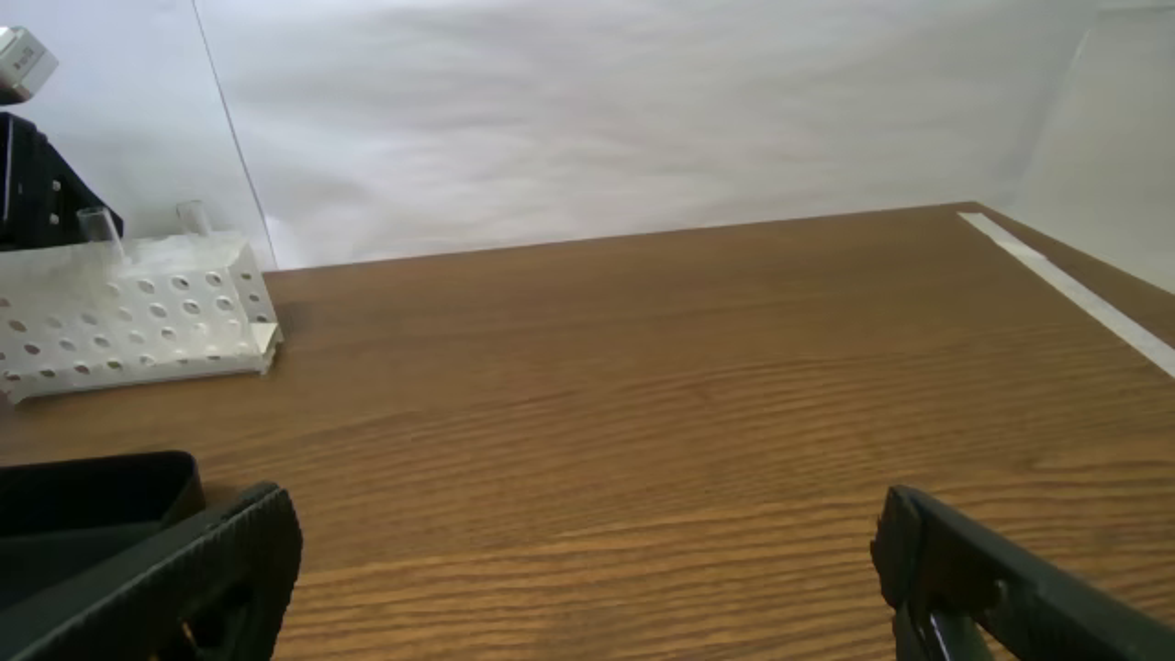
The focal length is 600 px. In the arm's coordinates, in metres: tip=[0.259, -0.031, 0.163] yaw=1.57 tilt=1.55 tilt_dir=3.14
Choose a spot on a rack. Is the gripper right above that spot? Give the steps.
Rack: pixel (129, 313)
Going straight down, the gripper lands: below the picture
Offset right in the picture ~ -0.325 m
Offset up in the picture ~ 0.292 m
Picture right, in the arm's axes = (cos(yaw), sin(yaw)) = (cos(1.57), sin(1.57)) = (0.001, 1.000)
Picture up, in the arm's axes = (-sin(yaw), cos(yaw)) = (-1.000, 0.001)
Move = offset right * picture right + offset up * picture up = -0.325 * (0.001, 1.000) + 0.292 * (-1.000, 0.001) = (-0.292, -0.325) m
New position = tip + move = (0.259, -0.031) + (-0.292, -0.325) = (-0.033, -0.356) m
Distance to move = sqrt((-0.292)**2 + (-0.325)**2) = 0.437 m
Lined up (within 0.02 m)? 0.437 >= 0.02, so no
